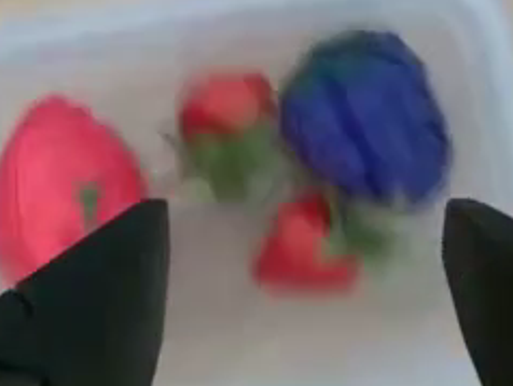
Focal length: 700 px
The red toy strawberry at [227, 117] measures 0.029 meters across.
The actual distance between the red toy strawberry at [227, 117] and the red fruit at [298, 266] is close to 0.050 meters.
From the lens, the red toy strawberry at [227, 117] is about 0.212 meters away.
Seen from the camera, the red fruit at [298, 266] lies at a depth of 0.210 meters.
